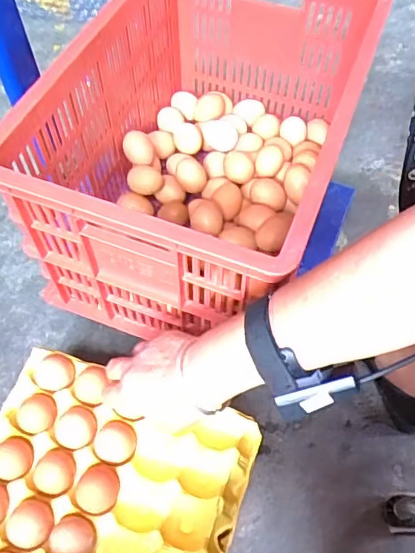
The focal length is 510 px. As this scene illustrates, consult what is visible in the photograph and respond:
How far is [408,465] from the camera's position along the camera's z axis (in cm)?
69.2

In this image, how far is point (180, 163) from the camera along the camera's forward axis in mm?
722

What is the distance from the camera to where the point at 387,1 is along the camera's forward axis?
1.979ft

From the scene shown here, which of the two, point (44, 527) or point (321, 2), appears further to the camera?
point (321, 2)

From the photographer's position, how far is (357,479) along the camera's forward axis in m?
0.68

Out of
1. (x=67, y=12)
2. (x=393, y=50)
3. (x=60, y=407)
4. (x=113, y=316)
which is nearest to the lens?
(x=60, y=407)

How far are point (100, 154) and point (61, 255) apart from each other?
7.26 inches

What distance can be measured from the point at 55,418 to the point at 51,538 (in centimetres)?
11.9

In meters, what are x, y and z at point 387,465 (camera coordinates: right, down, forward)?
(0.247, 0.259, 0.691)

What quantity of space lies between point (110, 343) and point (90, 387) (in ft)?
0.66

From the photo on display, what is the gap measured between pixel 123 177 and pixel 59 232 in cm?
25.7

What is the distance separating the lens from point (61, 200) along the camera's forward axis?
0.46 meters

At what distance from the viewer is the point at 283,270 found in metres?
0.42

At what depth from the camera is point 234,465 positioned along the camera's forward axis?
554 mm

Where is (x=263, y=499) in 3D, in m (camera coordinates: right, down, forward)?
(0.074, 0.289, 0.663)

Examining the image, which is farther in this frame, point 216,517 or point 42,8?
point 42,8

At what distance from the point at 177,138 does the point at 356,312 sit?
530 mm

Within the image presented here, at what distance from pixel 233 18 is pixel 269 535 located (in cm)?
73.0

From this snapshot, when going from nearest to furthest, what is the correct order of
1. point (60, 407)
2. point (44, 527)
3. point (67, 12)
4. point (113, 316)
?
1. point (44, 527)
2. point (60, 407)
3. point (113, 316)
4. point (67, 12)

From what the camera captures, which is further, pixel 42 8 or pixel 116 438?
pixel 42 8

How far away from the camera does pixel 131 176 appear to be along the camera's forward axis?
725 millimetres

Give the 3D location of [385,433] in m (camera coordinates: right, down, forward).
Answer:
(0.252, 0.221, 0.715)

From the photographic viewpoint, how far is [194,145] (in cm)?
78.5
